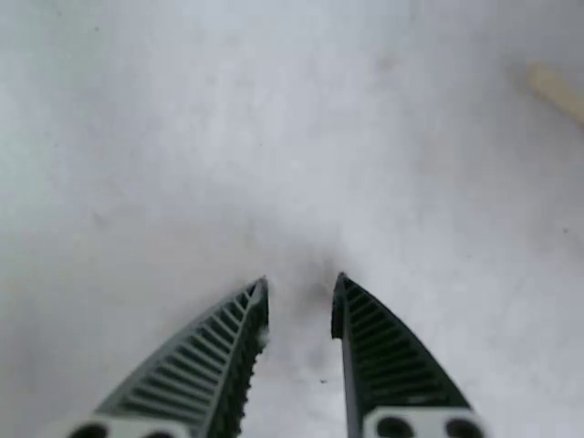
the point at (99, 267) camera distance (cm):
15.0
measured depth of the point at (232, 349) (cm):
9.9
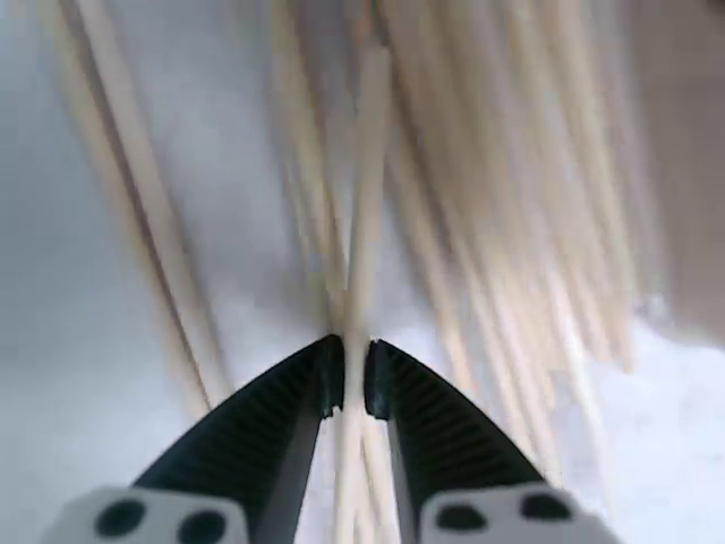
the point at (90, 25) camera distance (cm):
11.3
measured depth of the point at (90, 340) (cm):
13.5
